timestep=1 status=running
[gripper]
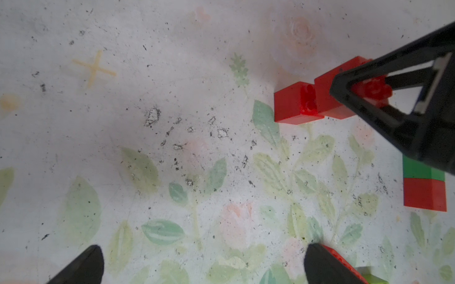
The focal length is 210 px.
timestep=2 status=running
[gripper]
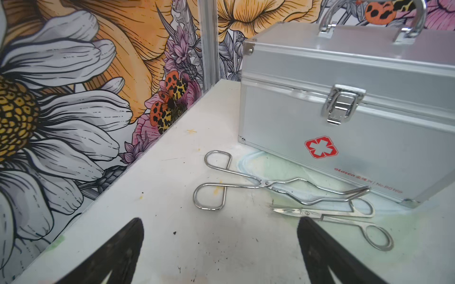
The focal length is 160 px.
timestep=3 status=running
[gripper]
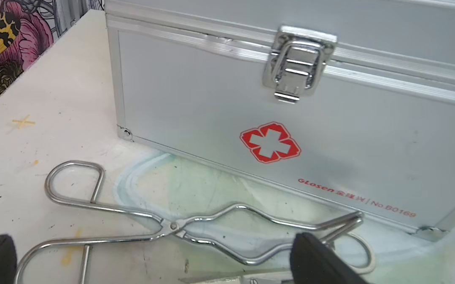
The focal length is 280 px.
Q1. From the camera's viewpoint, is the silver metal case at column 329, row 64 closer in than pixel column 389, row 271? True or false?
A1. True

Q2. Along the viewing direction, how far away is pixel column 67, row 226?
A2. 197 mm

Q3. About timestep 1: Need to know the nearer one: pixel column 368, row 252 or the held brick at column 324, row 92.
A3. The held brick at column 324, row 92

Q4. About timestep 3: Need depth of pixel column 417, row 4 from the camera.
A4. 146 mm

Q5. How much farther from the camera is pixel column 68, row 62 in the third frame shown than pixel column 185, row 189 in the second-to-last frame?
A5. 78 mm

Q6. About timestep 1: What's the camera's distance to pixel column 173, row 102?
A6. 192 mm

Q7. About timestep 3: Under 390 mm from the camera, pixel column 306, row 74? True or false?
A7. True

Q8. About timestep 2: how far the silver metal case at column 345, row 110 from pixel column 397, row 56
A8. 57 mm

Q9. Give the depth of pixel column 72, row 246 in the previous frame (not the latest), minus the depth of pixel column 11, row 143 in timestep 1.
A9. 52 mm

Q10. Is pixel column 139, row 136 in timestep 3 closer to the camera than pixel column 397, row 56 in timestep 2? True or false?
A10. False

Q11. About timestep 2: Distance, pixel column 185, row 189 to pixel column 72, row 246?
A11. 139 mm

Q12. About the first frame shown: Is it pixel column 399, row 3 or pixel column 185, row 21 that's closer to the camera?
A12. Pixel column 185, row 21

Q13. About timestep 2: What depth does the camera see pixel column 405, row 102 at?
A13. 152 mm

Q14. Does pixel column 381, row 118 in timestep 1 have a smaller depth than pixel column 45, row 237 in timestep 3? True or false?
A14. True

